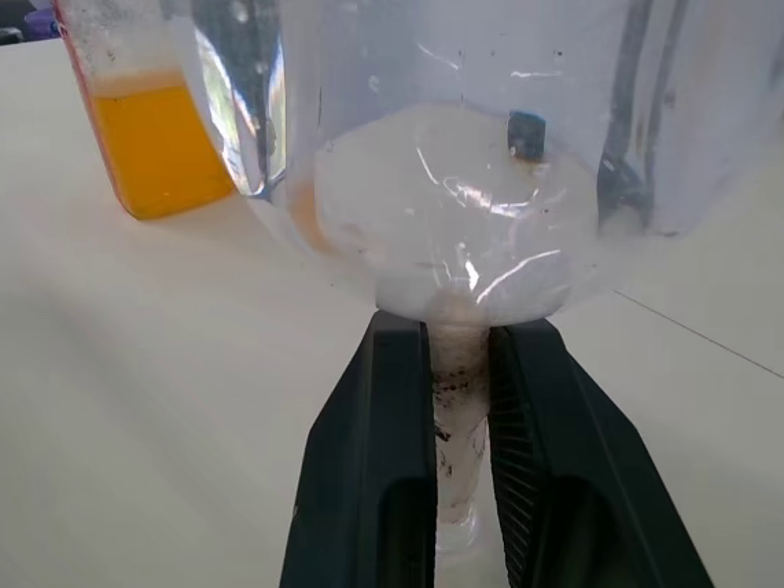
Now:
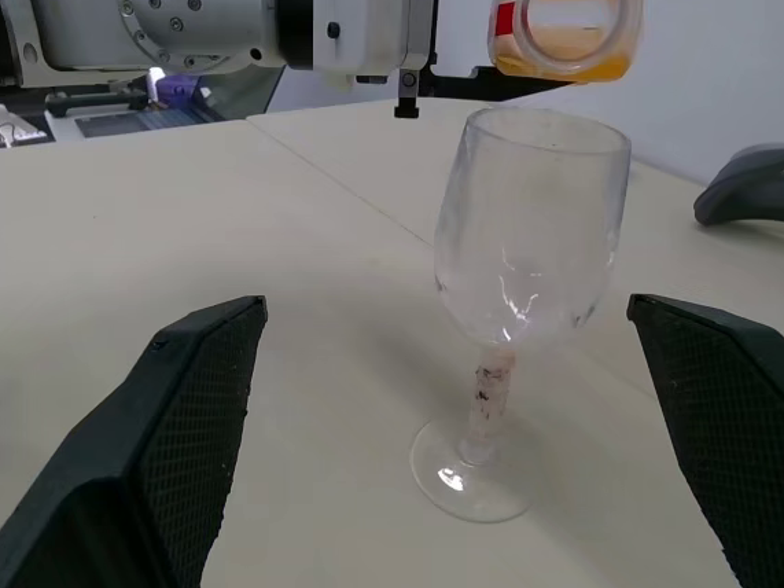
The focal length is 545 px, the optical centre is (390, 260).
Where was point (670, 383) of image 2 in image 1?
on the gripper
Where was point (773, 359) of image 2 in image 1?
on the gripper
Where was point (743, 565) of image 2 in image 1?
on the gripper
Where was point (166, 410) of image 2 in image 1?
on the gripper
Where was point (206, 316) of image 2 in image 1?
on the gripper
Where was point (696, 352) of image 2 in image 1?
on the gripper
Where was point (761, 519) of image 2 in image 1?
on the gripper
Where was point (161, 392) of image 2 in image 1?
on the gripper
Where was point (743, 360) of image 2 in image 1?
on the gripper
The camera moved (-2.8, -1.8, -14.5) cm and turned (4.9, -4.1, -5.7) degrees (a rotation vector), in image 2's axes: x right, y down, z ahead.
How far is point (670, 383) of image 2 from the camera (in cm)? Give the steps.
Match in image 1: it moves with the camera, so can't triangulate
Estimated depth ≈ 8.9 cm
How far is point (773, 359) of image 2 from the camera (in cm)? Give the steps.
Match in image 1: it moves with the camera, so can't triangulate
Estimated depth ≈ 7.0 cm
